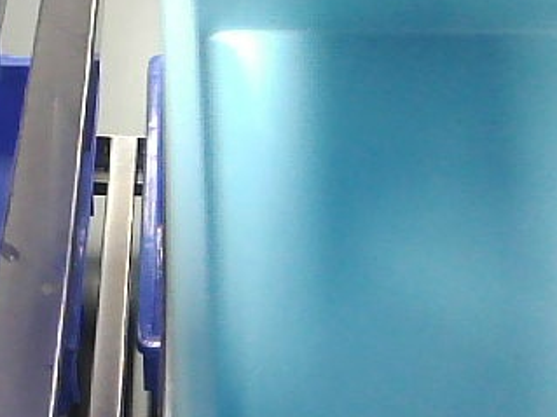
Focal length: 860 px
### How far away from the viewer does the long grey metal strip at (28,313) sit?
408 mm

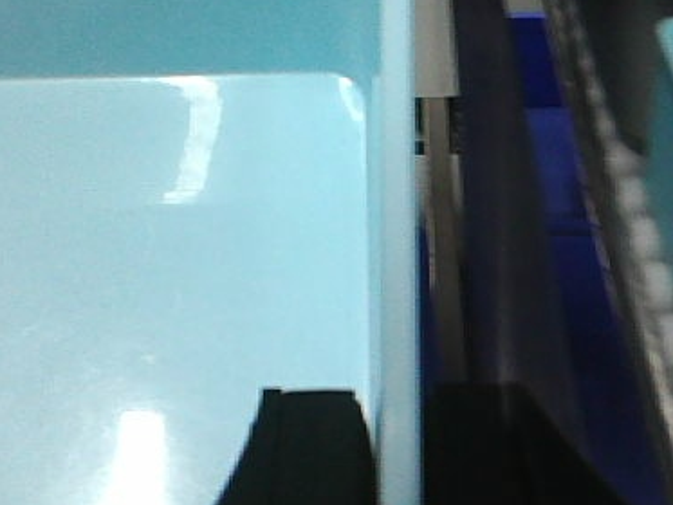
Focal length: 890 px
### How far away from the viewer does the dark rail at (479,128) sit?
470 mm

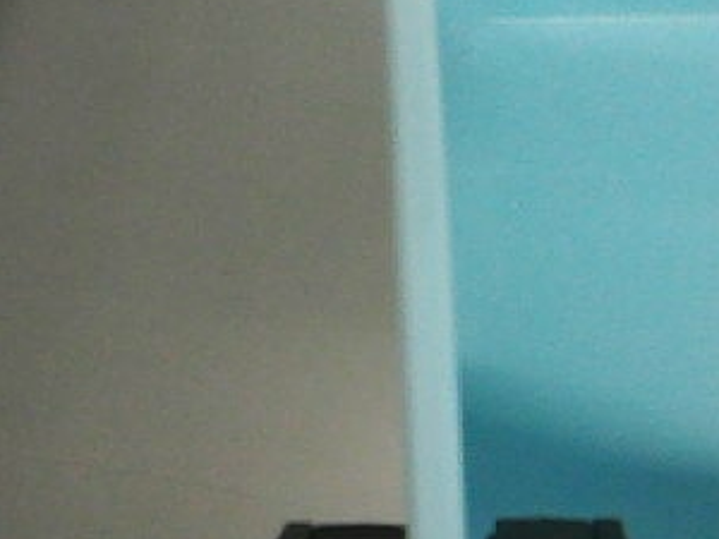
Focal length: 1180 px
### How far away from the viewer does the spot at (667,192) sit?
208 mm

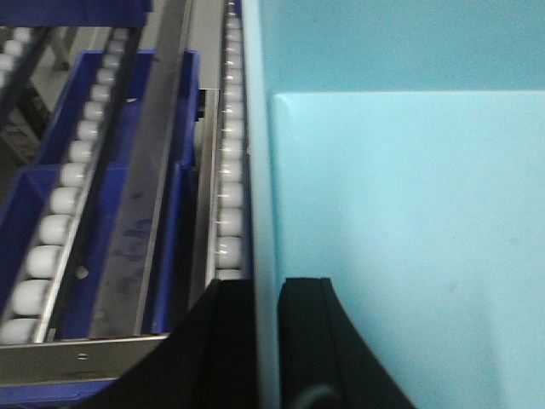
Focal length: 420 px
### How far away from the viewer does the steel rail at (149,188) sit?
423 mm

